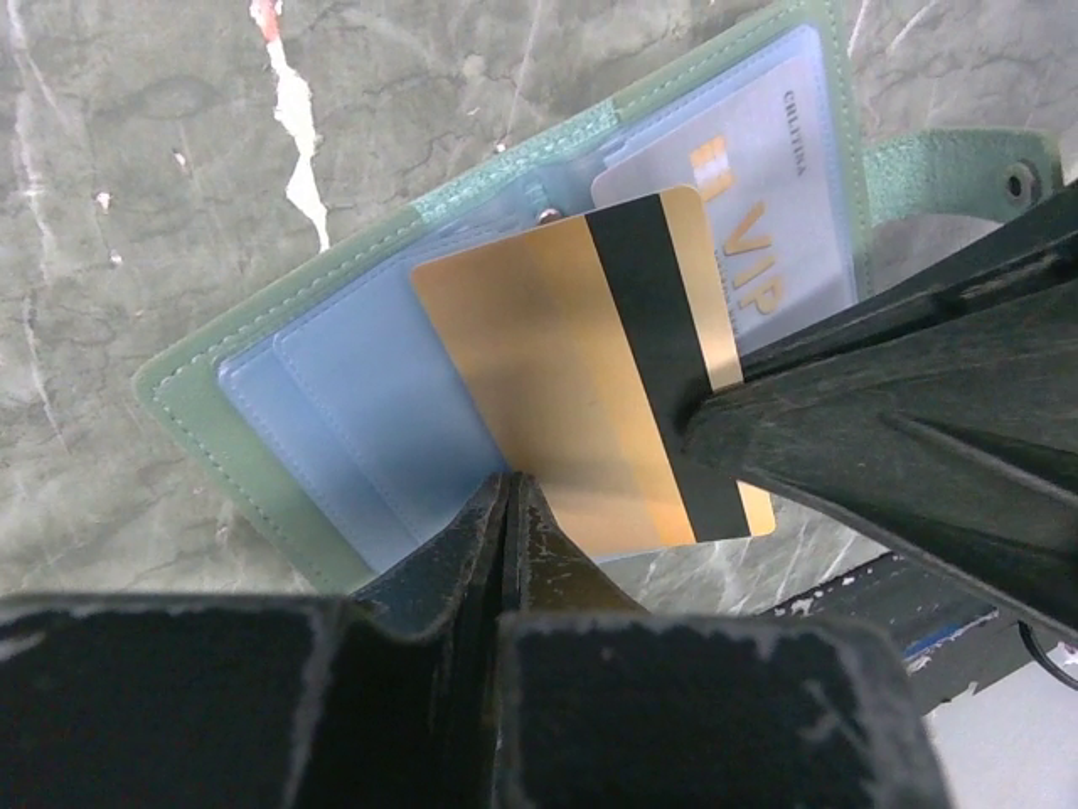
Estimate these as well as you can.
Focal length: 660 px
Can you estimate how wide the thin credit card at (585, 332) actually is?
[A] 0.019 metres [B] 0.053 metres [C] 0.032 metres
[B] 0.053 metres
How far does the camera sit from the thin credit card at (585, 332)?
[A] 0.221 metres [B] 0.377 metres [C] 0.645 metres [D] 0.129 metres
[D] 0.129 metres
